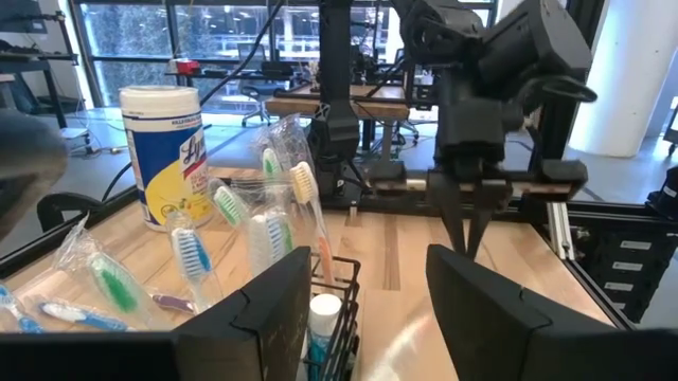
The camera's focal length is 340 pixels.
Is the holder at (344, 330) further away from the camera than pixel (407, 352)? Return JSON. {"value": false}
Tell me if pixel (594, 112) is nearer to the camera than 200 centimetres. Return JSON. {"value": false}
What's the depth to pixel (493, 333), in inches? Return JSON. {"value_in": 2.7}
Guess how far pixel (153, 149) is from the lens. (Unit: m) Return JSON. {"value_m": 0.487}
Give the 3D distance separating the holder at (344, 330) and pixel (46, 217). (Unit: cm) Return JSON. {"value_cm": 57.6}
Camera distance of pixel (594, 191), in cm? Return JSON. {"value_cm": 293.7}
